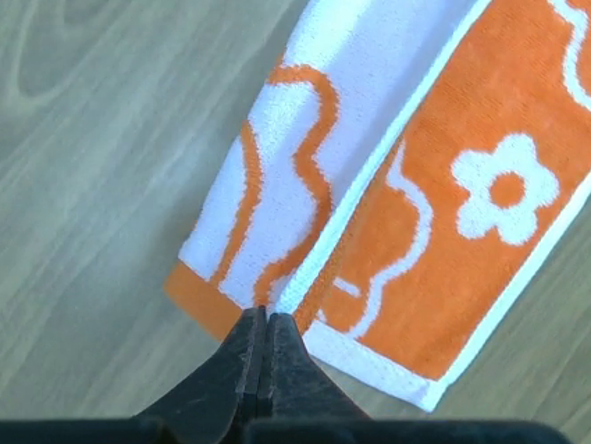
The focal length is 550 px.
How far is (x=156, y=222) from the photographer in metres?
0.235

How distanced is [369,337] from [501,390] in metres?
0.074

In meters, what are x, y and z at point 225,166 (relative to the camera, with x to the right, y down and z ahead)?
(-0.029, -0.023, 0.232)

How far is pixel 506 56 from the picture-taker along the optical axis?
0.232 meters

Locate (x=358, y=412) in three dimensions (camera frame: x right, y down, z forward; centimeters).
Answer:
(1.0, 2.9, 8.2)

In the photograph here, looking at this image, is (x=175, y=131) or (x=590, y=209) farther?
(x=590, y=209)

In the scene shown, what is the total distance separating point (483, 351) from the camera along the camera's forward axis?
0.256 metres

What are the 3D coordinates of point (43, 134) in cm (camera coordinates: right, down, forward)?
(-10.4, -3.6, 22.5)

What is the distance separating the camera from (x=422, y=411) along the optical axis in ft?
0.848

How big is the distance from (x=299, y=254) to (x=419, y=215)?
0.181 ft

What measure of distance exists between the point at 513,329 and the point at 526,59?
12.1cm

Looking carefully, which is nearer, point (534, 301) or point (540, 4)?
point (540, 4)

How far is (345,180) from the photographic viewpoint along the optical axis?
23.2 cm

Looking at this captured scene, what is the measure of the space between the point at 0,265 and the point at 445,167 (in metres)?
0.197

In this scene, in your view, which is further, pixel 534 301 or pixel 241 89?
pixel 534 301

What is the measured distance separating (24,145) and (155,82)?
6.0cm

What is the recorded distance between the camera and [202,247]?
0.772 ft

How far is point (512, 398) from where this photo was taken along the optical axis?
0.859 ft

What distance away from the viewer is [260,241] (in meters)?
0.235

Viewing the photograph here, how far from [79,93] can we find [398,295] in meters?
0.161

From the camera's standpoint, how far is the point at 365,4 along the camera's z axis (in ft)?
0.737
